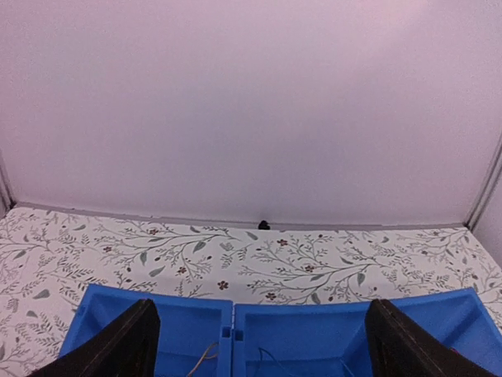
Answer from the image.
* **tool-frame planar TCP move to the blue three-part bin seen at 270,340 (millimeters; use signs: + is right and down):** 8, 188
